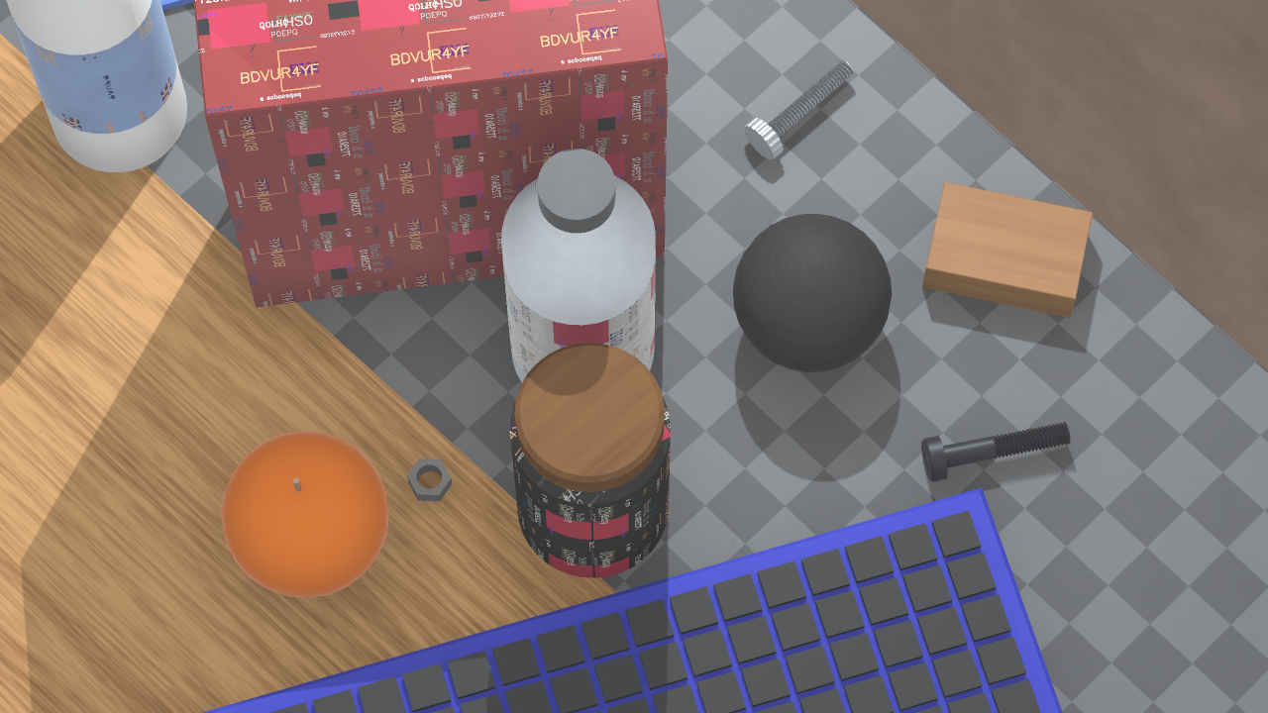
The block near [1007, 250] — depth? The block near [1007, 250] appears at a camera distance of 1.51 meters.
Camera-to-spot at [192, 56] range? Along the camera's viewing axis, the spot at [192, 56] is 1.57 meters out.
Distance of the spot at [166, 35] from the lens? The range from the camera to the spot at [166, 35] is 1.49 meters.
